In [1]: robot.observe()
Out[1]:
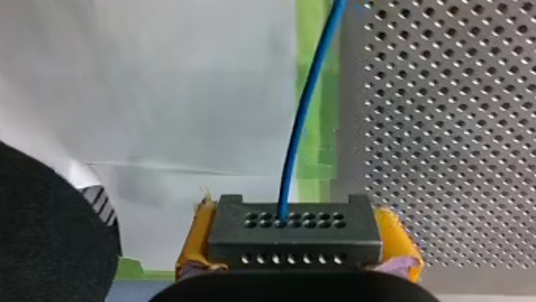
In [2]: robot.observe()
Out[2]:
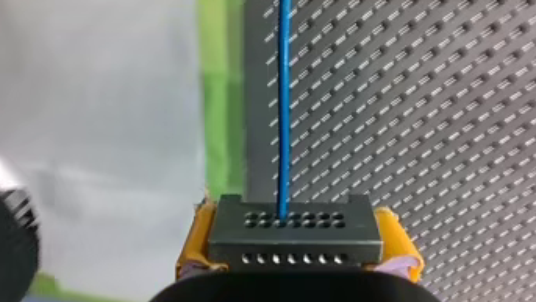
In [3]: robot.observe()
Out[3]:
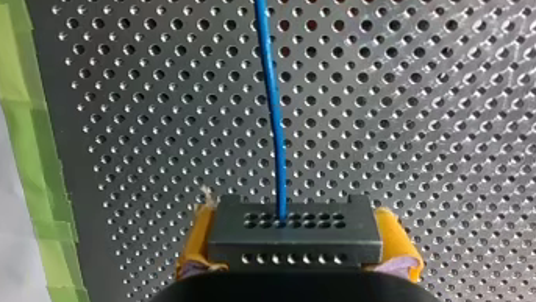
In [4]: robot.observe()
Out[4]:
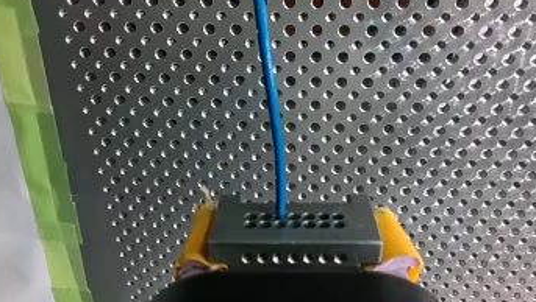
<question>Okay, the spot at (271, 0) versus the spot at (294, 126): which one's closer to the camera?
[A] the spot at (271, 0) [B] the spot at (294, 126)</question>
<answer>A</answer>
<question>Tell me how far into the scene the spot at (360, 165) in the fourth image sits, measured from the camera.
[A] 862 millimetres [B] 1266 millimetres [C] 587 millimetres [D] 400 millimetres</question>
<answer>D</answer>
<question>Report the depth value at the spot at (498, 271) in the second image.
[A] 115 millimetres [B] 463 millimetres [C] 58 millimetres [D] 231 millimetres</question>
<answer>B</answer>
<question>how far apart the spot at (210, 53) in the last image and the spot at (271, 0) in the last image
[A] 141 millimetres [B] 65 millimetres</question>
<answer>B</answer>
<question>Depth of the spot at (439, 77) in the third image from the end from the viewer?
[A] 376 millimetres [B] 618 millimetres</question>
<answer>A</answer>
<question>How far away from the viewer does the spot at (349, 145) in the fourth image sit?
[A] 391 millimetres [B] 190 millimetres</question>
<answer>A</answer>
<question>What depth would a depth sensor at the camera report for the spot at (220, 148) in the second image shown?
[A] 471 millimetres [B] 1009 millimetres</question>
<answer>A</answer>
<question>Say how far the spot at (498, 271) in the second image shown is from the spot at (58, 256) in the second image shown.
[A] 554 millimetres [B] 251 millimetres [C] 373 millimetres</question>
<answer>A</answer>
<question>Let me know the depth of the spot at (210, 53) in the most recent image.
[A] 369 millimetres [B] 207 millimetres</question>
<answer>A</answer>
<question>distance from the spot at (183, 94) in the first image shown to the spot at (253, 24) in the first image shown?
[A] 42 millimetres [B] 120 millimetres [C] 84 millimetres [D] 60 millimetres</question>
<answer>B</answer>
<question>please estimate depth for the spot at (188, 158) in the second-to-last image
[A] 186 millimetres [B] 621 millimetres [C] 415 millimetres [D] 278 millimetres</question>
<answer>C</answer>
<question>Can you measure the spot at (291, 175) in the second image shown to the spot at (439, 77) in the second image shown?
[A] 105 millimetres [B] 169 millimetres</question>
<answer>B</answer>
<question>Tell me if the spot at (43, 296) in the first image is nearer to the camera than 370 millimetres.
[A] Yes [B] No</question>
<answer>B</answer>
